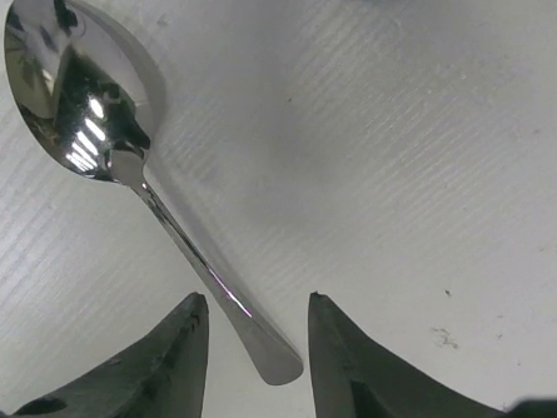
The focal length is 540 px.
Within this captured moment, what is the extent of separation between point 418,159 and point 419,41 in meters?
0.038

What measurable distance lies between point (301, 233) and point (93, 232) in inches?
2.87

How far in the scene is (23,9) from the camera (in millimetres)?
146

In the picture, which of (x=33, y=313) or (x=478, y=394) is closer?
(x=33, y=313)

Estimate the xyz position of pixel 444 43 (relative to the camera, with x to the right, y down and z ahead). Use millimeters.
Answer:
(49, -49, 164)

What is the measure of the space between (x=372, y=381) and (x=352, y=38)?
0.108m

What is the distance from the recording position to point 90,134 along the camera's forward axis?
0.529ft

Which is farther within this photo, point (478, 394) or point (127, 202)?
point (478, 394)

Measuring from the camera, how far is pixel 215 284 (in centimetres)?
20.2

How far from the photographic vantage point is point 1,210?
17.8 centimetres

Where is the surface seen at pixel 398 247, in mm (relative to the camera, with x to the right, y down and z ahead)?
(44, 14, 200)

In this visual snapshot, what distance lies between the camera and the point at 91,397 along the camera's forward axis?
75 millimetres

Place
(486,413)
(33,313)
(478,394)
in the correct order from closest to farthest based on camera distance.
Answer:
(486,413)
(33,313)
(478,394)

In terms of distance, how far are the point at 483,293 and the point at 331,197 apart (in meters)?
0.079

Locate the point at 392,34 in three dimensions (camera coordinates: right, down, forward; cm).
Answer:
(3.3, -5.1, 16.1)

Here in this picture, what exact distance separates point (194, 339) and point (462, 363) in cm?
16.2

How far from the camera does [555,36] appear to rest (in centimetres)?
16.6

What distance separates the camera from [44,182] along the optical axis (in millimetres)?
175

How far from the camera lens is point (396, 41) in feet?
0.533

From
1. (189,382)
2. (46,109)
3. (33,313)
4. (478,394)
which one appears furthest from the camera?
(478,394)

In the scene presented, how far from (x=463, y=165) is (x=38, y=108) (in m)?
0.136

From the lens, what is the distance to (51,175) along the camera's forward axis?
0.174 meters

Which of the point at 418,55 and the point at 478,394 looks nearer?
the point at 418,55
